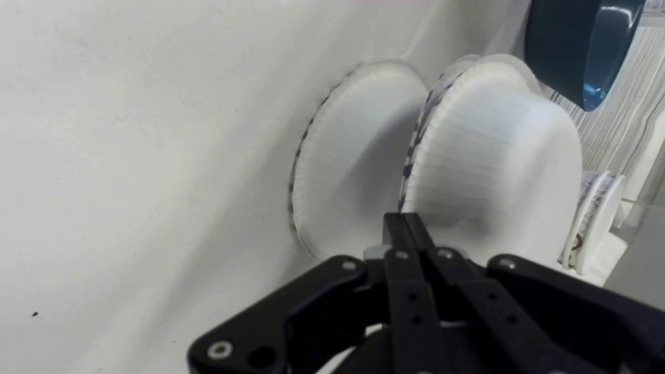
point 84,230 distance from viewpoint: 15 centimetres.
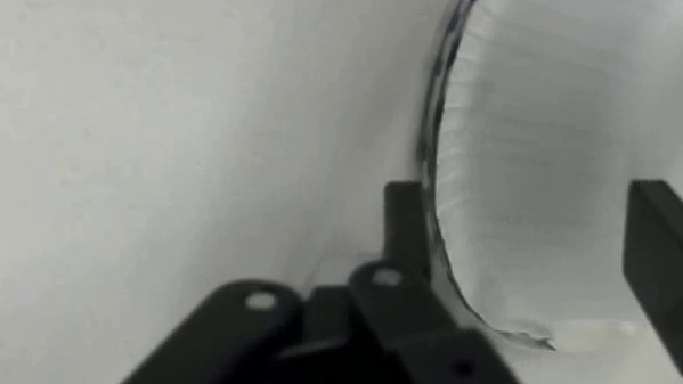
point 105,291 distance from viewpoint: 17 centimetres.
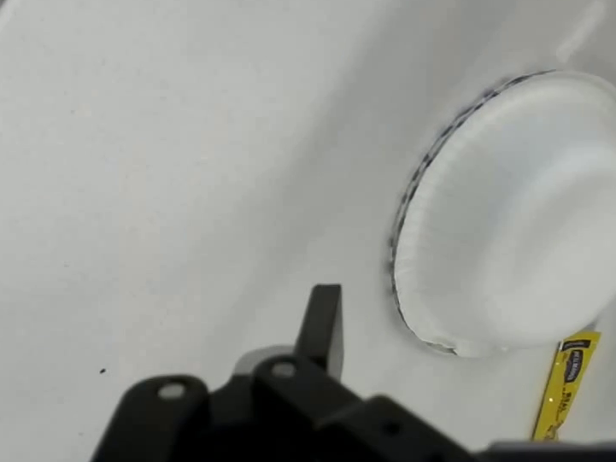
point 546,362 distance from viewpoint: 39 centimetres.
